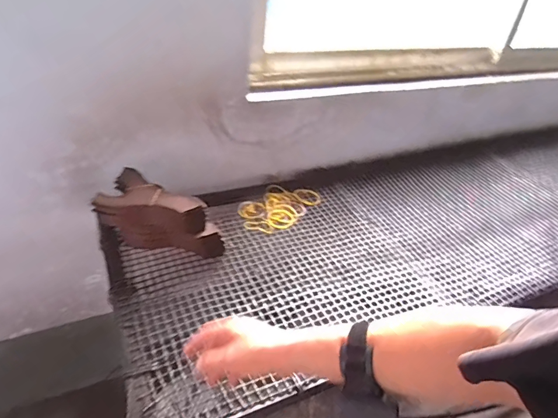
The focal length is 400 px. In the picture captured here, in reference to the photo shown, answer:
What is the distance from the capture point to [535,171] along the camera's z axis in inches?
54.58

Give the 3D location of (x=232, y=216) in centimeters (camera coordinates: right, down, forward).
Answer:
(-11.8, 2.0, 102.2)

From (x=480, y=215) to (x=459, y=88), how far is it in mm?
441

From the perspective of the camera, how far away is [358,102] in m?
1.15

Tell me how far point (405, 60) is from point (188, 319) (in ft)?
3.15

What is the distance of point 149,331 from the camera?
0.73 meters

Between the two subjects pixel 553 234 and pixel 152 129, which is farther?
pixel 553 234

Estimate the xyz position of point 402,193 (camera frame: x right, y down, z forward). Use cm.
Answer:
(37.4, -4.7, 122.0)

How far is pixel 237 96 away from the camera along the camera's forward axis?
956 mm

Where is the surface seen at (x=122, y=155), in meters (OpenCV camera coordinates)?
(-0.391, -0.133, 1.005)

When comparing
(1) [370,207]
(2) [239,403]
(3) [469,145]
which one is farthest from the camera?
(3) [469,145]

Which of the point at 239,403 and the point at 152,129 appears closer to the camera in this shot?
the point at 239,403

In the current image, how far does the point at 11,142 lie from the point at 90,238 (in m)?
0.32

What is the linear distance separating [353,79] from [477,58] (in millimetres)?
506

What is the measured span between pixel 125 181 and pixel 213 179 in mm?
269

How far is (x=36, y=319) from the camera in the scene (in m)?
1.10

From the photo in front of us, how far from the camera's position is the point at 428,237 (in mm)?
1062

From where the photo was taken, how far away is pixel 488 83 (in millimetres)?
1364

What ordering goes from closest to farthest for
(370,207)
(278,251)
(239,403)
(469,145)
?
1. (239,403)
2. (278,251)
3. (370,207)
4. (469,145)

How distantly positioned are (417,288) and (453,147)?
0.73 m

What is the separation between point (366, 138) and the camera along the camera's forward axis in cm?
126.9

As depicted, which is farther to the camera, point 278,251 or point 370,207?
point 370,207

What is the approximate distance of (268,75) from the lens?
3.398 ft
